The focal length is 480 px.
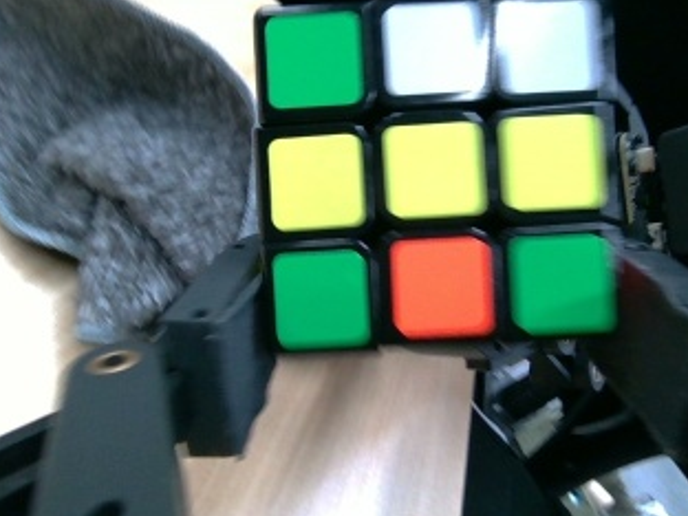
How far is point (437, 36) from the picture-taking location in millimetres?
75

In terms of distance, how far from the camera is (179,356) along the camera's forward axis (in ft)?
0.238

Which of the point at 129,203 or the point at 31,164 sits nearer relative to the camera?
the point at 129,203

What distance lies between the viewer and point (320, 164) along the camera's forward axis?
0.080 m

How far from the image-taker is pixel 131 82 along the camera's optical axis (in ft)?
0.668

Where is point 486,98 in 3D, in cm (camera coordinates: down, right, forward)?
(-2.6, 2.3, 7.5)

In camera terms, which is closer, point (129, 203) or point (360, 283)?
point (360, 283)

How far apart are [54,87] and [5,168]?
0.133 feet

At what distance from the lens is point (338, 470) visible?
19.7 centimetres

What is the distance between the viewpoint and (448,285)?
0.263ft

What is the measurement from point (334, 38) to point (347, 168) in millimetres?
21

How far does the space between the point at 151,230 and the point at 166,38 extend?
77 millimetres

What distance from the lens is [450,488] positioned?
0.752 ft

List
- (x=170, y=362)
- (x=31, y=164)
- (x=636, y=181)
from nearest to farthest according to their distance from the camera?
(x=170, y=362) < (x=636, y=181) < (x=31, y=164)

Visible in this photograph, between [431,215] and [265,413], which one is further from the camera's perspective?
[265,413]

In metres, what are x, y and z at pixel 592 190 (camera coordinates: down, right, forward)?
(-0.011, 0.040, 0.074)

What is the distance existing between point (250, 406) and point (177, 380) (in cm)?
1.5

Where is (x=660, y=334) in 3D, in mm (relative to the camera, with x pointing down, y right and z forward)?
(11, 48, 68)

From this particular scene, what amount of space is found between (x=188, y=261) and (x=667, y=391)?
0.142 m

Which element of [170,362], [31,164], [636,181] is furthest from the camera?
[31,164]

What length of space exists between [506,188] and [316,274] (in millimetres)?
35

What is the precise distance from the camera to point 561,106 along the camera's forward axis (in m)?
0.073

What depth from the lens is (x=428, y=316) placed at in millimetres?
81
